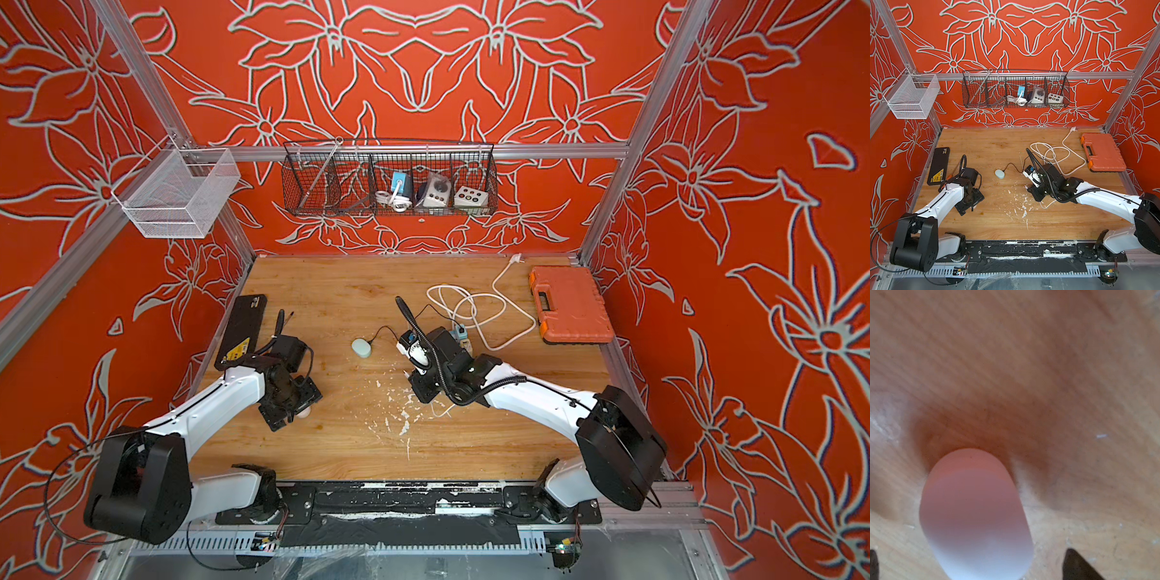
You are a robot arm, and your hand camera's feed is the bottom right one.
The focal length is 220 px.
camera range gap the surface at (1138, 453) over the surface at (914, 484)	2.2 cm
the surface at (874, 532) z distance from camera	10.0 cm
Distance (the surface at (894, 384), the surface at (1138, 453))	11.7 cm
